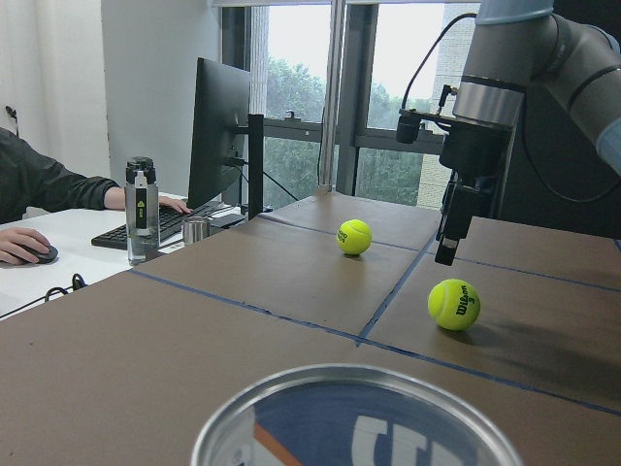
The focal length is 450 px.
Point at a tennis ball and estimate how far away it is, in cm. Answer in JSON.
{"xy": [453, 303], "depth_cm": 58.6}
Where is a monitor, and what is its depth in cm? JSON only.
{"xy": [223, 84], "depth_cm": 107.7}
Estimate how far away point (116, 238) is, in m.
1.142
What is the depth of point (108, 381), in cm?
45.9
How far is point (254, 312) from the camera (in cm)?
62.6
